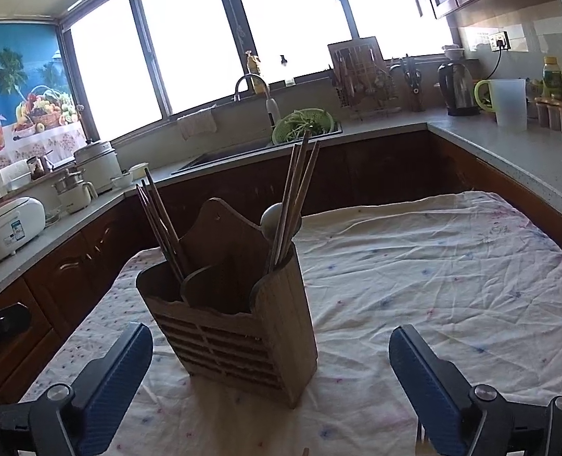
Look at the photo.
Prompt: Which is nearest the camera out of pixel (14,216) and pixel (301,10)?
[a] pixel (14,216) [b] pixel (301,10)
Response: a

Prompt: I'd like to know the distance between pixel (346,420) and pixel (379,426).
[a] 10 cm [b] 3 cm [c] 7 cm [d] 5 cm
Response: b

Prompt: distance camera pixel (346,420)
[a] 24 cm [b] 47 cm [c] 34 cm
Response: a

